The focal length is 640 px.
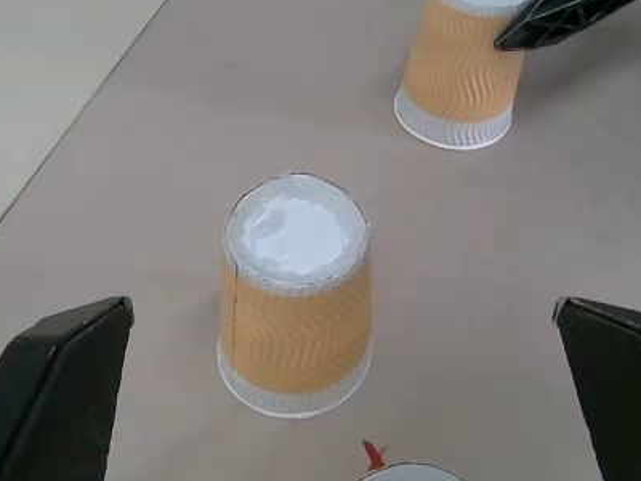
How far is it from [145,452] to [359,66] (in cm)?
28.3

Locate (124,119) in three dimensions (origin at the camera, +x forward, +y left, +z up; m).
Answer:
(0.385, 0.120, 0.074)

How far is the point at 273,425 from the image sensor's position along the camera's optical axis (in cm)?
26.0

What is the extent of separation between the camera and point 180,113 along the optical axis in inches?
15.33

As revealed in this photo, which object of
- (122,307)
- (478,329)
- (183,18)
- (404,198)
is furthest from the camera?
(183,18)

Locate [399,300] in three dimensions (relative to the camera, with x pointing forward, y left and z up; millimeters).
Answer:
(304, -37, -29)

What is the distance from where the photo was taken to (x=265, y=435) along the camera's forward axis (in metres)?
0.26

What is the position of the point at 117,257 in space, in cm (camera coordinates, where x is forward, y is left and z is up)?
(31.6, 10.3, -0.9)

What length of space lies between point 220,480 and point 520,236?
0.19 meters

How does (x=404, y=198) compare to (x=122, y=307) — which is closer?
(x=122, y=307)

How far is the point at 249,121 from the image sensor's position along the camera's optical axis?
0.39 meters

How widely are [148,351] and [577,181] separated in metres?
0.25

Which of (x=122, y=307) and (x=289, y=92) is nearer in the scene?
(x=122, y=307)

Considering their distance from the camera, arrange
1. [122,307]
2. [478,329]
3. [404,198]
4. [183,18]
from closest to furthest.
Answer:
[122,307], [478,329], [404,198], [183,18]

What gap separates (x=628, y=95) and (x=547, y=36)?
10.6 centimetres

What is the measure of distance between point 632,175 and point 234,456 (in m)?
0.27

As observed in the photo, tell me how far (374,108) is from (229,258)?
21.2cm

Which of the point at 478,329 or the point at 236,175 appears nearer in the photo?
the point at 478,329

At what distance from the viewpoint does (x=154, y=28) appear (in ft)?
1.47

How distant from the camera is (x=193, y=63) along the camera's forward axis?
422 millimetres

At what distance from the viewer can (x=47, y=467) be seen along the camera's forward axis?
0.07 m

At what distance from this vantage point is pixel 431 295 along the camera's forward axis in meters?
0.31

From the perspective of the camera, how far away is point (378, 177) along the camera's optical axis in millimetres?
358
